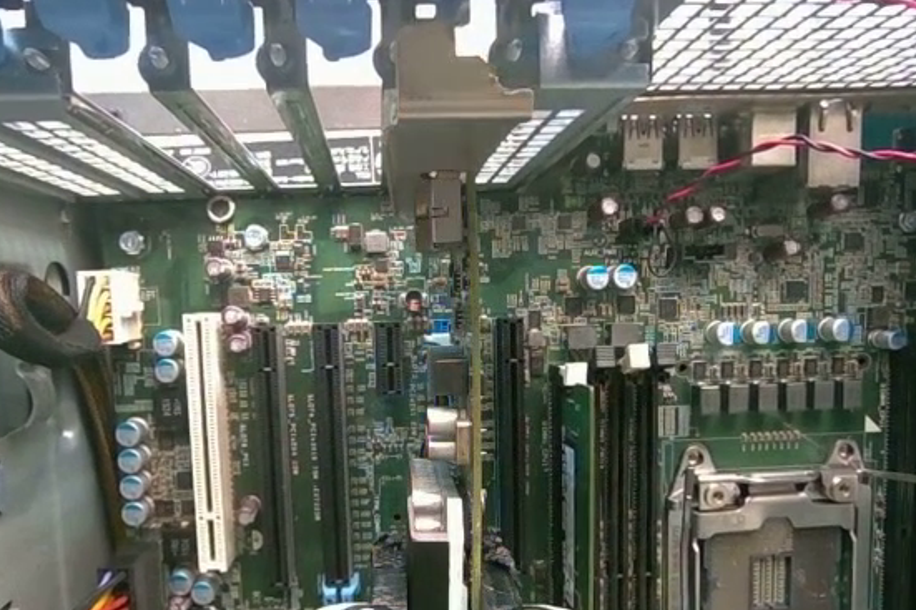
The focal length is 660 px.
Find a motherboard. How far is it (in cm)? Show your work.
Location: (685, 398)
Edge pixels: (115, 363), (884, 433)
Apparent span = sqrt((884 - 115)**2 + (433 - 363)**2) = 772 px
Real span ~ 27.4 cm
Distance = focal length * real span / apparent span = 660 * 27.4 / 772 = 23.4 cm
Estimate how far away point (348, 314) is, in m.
0.225
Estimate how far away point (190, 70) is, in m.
0.112
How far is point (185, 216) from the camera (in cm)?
22.0
